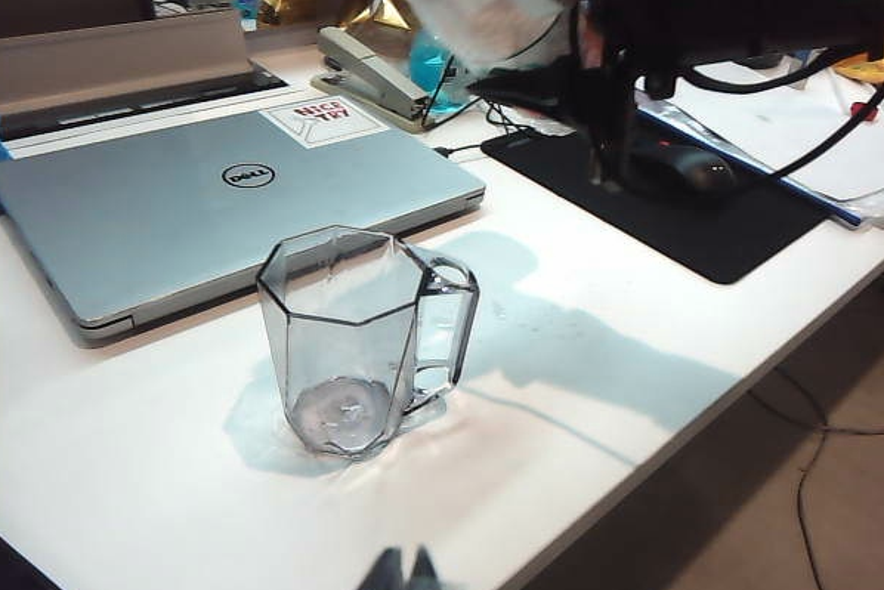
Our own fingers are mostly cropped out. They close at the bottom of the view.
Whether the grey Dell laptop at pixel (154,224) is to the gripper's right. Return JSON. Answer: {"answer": false}
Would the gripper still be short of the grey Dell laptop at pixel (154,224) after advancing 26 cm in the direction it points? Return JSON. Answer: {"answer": true}
